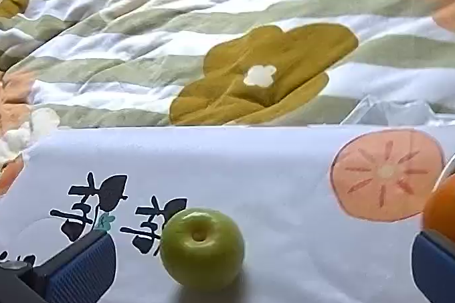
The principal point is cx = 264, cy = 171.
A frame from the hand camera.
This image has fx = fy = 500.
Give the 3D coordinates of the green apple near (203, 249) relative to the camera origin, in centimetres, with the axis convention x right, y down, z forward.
(-3.2, 7.6, 28.4)
